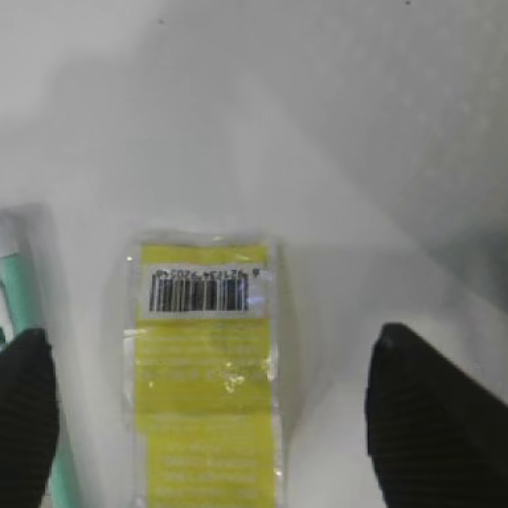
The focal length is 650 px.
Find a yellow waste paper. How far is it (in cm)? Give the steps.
Position in the image: (204, 408)
Edges: (132, 397), (271, 397)
Size in the image = 271 - 132 = 139 px
Physical size ≈ 3.4 cm
Distance = focal length * physical size / size in the image = 650 * 3.4 / 139 = 15.9 cm
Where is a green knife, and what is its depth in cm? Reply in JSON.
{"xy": [0, 300], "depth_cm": 16.2}
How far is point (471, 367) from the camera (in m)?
0.167
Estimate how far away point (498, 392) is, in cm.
16.6
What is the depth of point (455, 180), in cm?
16.8
